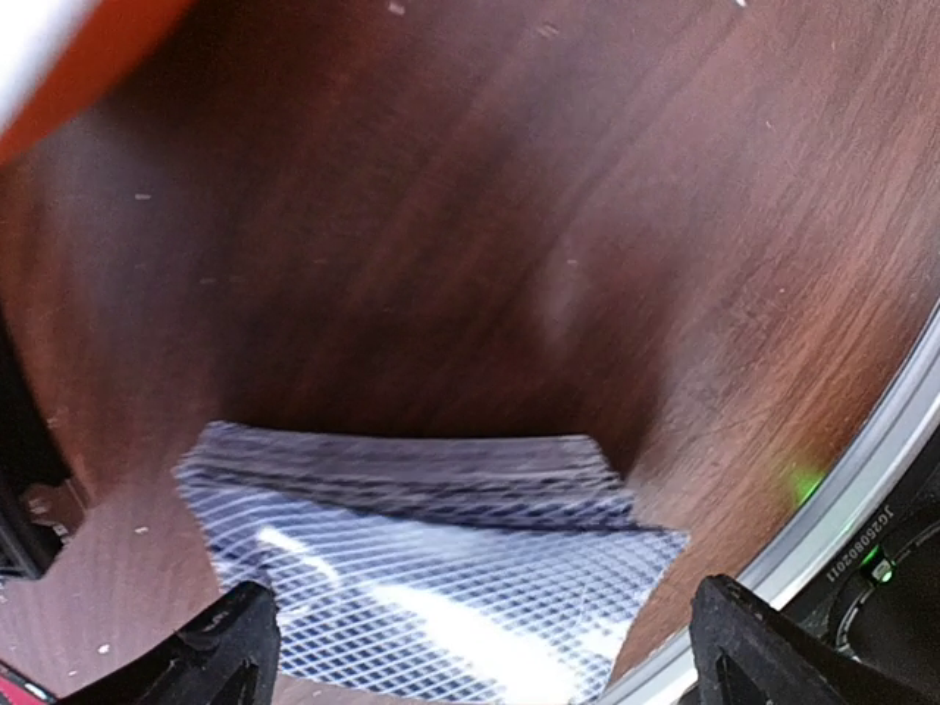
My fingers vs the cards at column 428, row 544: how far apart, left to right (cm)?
1 cm to the left

